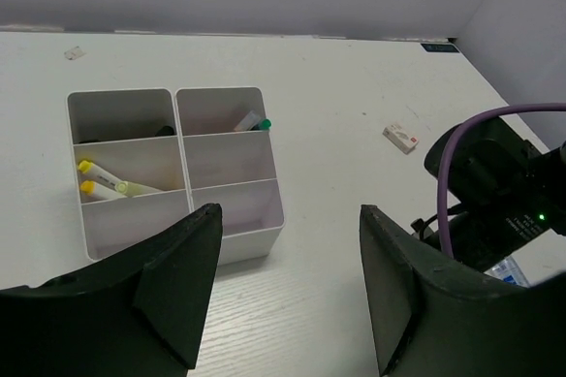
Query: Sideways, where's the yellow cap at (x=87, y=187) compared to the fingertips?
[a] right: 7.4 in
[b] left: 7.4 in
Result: [b]
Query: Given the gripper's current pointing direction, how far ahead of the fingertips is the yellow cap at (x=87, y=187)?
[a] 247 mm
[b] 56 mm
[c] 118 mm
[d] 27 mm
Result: [c]
